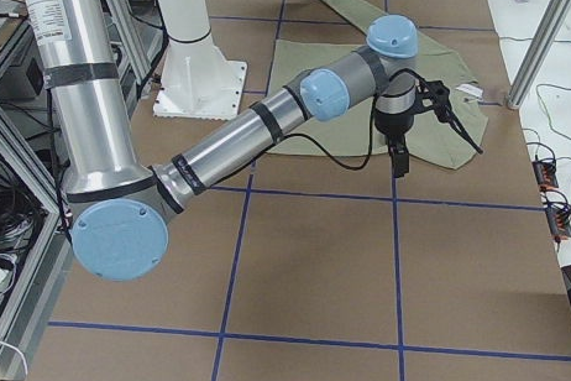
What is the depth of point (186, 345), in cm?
100.7
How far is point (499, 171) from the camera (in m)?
1.296
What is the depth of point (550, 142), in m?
1.495
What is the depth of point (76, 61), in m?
0.560
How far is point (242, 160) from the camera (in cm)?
79.6
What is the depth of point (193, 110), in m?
1.400
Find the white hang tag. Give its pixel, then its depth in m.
(465, 88), 1.484 m
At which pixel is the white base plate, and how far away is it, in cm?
(198, 82), 138.1 cm
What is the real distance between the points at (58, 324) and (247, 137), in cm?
65.2
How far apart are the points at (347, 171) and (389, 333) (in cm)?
47.5
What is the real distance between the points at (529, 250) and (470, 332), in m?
0.285
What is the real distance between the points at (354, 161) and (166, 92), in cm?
64.5
